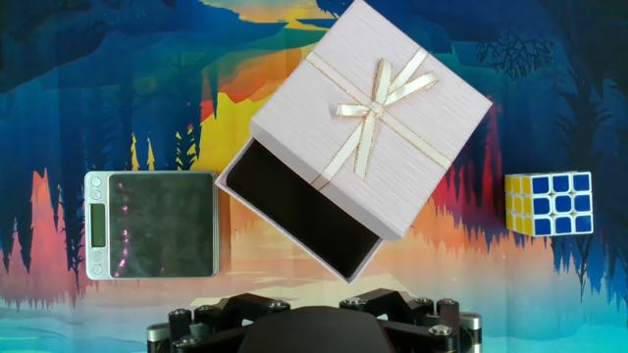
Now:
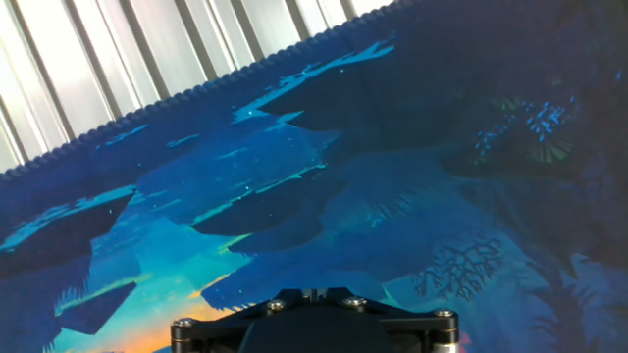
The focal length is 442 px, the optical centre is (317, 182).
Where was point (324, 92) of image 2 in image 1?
out of view
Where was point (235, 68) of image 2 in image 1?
out of view
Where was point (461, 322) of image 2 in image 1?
[501, 95]
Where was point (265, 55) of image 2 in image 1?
out of view
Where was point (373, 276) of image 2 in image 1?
[448, 32]
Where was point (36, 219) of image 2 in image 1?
out of view
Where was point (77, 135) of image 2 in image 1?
out of view
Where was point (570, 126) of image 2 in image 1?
out of view
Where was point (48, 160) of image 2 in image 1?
out of view
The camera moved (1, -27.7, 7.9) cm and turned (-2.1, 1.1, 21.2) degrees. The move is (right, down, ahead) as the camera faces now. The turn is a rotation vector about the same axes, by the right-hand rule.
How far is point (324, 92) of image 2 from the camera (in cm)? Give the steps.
Same point in image 1: out of view, so can't triangulate
Depth ≈ 35.2 cm
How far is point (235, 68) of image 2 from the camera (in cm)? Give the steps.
Same point in image 1: out of view, so can't triangulate
Depth ≈ 34.8 cm
